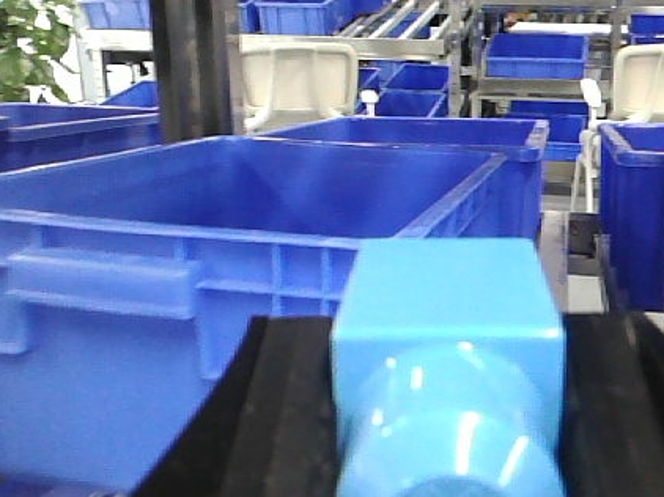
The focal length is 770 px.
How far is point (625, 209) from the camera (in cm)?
86.6
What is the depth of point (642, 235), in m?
0.85
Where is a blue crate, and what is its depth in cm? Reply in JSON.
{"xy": [106, 279], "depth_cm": 40.8}
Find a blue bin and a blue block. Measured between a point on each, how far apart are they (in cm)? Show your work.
Blue bin: at (630, 181), depth ≈ 86.2 cm
Blue block: at (449, 346), depth ≈ 9.8 cm
Gap in the image plane ≈ 21.0 cm
Depth gap = 86.2 - 9.8 = 76.4 cm
Distance = √(gap in the image plane² + depth gap²) = √(21.0² + 76.4²) = 79.2 cm
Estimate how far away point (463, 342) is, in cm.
9.9
